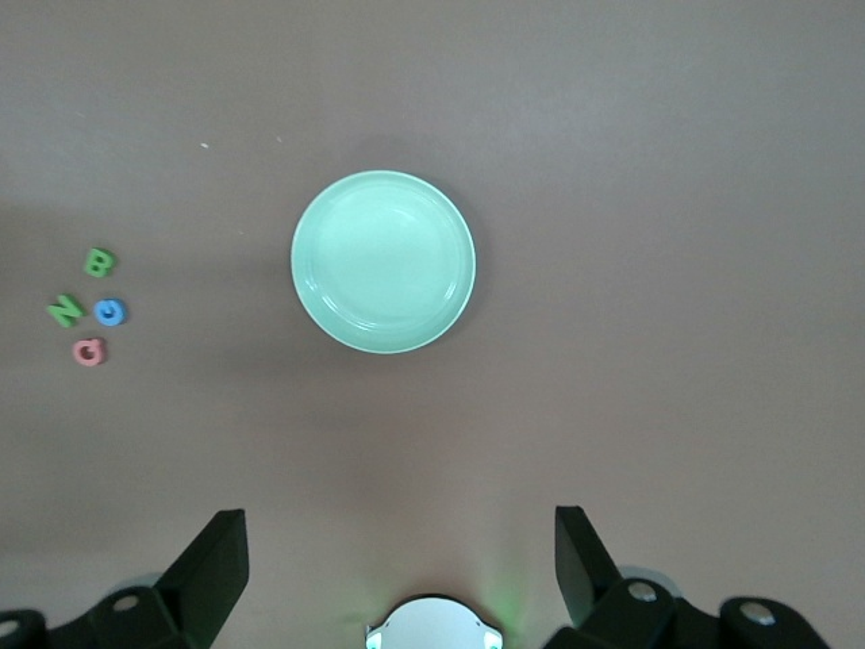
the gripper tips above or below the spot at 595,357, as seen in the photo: below
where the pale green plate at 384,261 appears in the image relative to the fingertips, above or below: above
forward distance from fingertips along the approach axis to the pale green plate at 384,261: 0.432 m
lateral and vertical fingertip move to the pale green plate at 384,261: left 0.042 m and up 0.083 m
